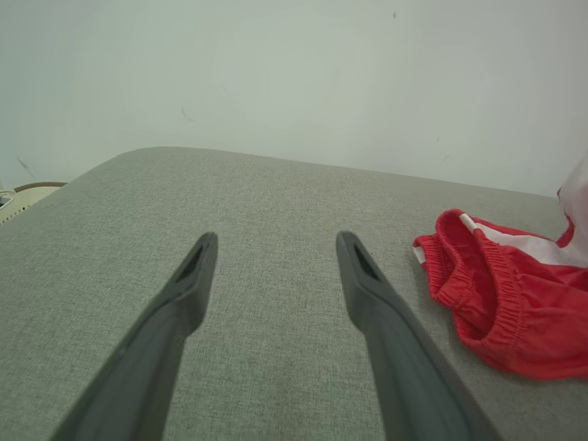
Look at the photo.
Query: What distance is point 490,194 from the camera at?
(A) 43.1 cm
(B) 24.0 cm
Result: (A)
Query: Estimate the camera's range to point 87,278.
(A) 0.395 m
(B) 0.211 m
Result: (B)
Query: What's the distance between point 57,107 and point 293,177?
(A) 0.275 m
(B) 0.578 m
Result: (B)
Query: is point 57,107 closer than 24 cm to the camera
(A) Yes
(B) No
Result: (B)
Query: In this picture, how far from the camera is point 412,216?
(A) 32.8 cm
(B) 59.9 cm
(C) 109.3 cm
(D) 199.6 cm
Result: (A)
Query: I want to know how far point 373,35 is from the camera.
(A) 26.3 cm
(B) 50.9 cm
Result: (B)
